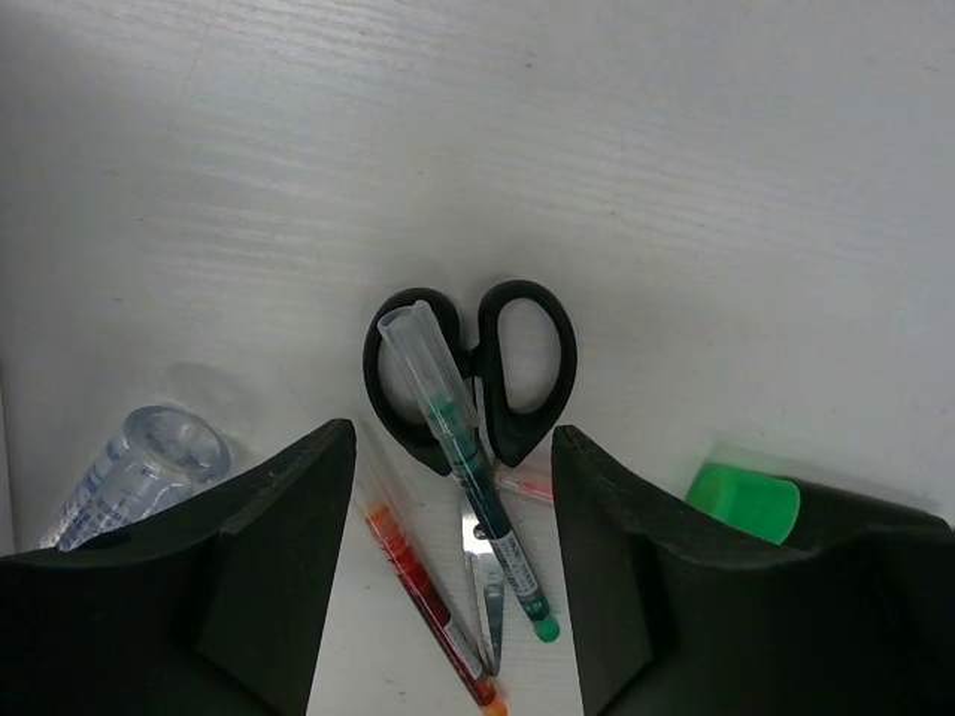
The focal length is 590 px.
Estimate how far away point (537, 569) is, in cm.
21.3
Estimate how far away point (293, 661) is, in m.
0.10
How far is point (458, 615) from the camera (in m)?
0.22
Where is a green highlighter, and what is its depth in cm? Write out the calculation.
Location: (757, 503)
Edge pixels: (696, 479), (795, 517)
Size in pixels = √((795 − 696)² + (517 − 479)²) = 106 px
True size ≈ 3.4 cm
Depth = focal length × true size / size in pixels = 590 × 3.4 / 106 = 18.9 cm
